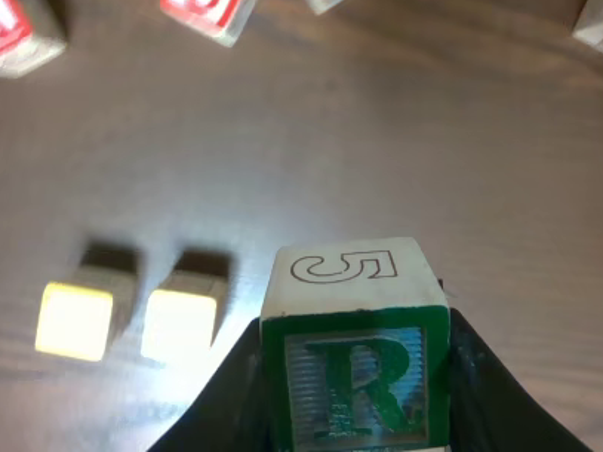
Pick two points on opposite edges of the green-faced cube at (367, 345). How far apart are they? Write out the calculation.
Real size ~ 3.0 cm
Edge pixels: (262, 345), (448, 345)
Apparent size = 448 - 262 = 186 px
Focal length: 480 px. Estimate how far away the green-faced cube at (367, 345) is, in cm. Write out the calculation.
Distance from the camera = focal length * real size / apparent size = 480 * 3.0 / 186 = 7.7 cm
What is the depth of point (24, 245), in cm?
23.9
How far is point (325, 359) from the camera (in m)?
0.08
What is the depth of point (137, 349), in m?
0.25
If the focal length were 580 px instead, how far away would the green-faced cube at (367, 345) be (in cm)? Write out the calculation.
Distance from the camera = focal length * real size / apparent size = 580 * 3.0 / 186 = 9.4 cm
